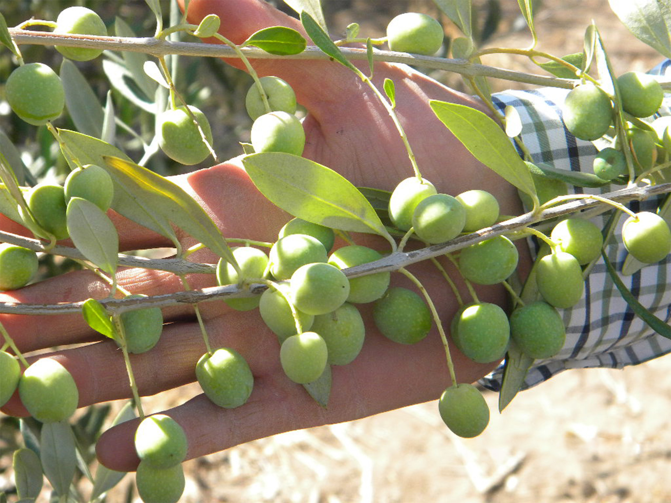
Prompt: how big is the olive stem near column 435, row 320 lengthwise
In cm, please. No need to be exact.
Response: about 4 centimetres

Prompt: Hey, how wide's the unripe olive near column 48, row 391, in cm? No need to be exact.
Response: about 2 centimetres

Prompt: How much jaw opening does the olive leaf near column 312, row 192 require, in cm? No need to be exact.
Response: about 2 centimetres

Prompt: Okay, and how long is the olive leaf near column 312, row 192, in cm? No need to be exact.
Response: about 6 centimetres

